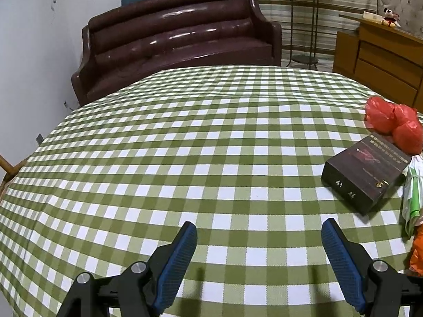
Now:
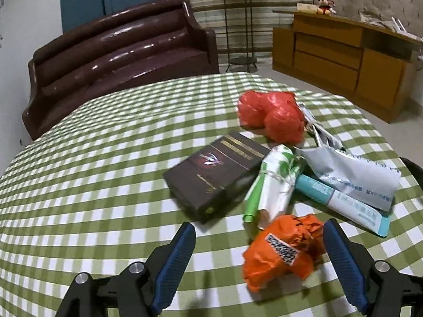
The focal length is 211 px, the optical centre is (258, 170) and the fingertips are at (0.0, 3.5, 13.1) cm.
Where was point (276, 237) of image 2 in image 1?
out of view
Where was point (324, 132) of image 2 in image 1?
out of view
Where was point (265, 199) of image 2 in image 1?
out of view
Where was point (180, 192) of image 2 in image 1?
[350, 182]
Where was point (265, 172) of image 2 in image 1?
[416, 176]
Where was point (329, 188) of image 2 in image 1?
out of view
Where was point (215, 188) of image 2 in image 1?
[383, 184]
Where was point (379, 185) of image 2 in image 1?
out of view
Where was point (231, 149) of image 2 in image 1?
[381, 150]
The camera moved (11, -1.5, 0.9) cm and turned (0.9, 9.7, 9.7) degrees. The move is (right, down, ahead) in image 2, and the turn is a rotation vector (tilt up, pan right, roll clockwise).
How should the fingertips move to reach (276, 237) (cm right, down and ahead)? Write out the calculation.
Match in image 1: out of view, so can't triangulate
Estimated depth ≈ 11.3 cm
Right of the camera = (x − centre x) × depth ÷ focal length = (276 − 258) × 11.3 ÷ 211 = 1.0 cm
Down from the camera = (y − centre y) × depth ÷ focal length = (237 − 170) × 11.3 ÷ 211 = 3.6 cm
Offset = (right, down, depth) − fingertips = (1.0, 3.6, 11.3) − (0.0, 3.5, 13.1) = (1.0, 0.1, -1.8) cm
Between the fingers? yes
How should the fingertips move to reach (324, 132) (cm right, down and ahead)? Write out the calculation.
Match in image 1: out of view, so can't triangulate
Estimated depth ≈ 22.1 cm
Right of the camera ≈ 7.1 cm
Down from the camera ≈ -4.1 cm
Offset = (right, down, depth) − fingertips = (7.1, -4.1, 22.1) − (0.0, 3.5, 13.1) = (7.1, -7.6, 9.0) cm
Between the fingers? no
